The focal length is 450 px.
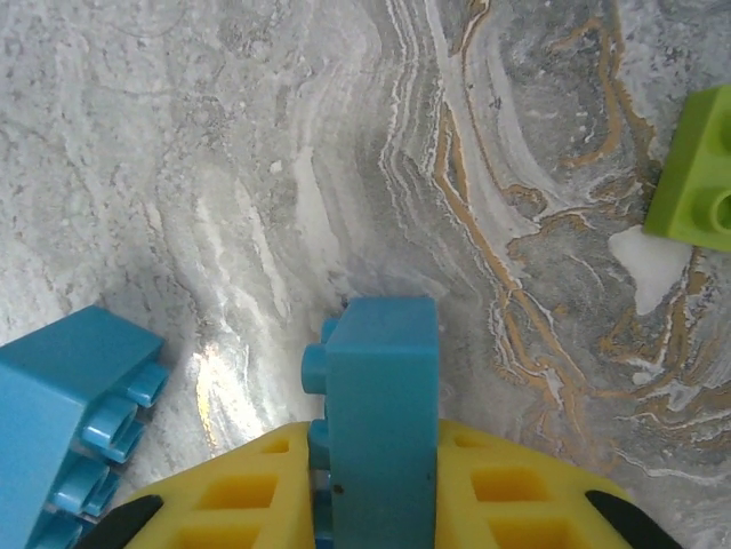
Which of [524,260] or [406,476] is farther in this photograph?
[524,260]

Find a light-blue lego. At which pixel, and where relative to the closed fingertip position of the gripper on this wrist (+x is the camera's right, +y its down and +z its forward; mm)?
(383, 390), offset (2, -16, -17)

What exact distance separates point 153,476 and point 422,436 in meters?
0.080

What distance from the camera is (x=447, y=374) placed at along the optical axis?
110 mm

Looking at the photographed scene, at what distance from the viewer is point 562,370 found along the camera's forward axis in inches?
4.32

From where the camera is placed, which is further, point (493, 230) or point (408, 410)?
point (493, 230)

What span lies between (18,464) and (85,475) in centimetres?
1.2

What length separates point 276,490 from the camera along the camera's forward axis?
2.57 inches

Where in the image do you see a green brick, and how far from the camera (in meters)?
(697, 184), 0.092 meters

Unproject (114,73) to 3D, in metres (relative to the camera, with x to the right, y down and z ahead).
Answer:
(-0.054, -0.043, 0.095)

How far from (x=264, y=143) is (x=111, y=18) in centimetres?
4.0

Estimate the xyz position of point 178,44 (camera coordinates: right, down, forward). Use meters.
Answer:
(-0.040, -0.049, 0.094)

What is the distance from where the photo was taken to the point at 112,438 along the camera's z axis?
8.4 cm

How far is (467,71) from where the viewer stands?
9.5 centimetres

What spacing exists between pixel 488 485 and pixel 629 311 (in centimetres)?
6.2

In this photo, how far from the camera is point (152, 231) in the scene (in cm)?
10.2

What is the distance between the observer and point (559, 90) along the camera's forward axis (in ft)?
0.315

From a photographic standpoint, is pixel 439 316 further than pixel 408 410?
Yes

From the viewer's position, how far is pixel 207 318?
10.6 cm
